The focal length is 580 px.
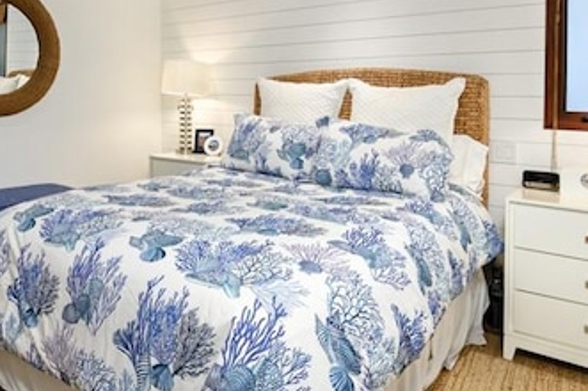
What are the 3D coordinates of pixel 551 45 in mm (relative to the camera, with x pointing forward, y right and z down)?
(3160, 1304, -756)

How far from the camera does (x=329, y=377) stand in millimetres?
1378

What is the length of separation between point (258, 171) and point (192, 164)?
1204 mm

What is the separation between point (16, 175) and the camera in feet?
12.9

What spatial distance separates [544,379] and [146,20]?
390cm

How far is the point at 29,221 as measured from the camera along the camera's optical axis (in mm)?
2077

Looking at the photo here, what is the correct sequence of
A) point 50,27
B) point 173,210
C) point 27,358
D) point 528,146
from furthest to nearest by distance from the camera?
point 50,27 → point 528,146 → point 173,210 → point 27,358

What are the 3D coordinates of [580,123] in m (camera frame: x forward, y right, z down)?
(3.12, 1.44, -0.35)

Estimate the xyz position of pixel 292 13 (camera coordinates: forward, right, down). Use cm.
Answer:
(412, -2, -124)

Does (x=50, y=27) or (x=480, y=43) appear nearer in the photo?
(x=480, y=43)

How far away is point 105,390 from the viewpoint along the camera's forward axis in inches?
62.5

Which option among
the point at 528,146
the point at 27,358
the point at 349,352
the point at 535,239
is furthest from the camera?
the point at 528,146

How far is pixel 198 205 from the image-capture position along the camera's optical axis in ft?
7.68

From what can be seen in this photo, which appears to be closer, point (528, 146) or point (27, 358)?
point (27, 358)

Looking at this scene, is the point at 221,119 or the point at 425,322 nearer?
the point at 425,322

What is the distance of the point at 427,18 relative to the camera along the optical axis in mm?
3550

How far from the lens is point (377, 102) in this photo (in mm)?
3322

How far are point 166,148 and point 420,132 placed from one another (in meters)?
2.73

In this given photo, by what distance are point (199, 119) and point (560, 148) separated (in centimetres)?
268

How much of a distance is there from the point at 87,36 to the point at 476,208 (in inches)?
122

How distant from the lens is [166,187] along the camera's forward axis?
2.75 metres

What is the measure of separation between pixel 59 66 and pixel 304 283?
3333mm

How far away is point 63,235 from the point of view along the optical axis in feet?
6.31
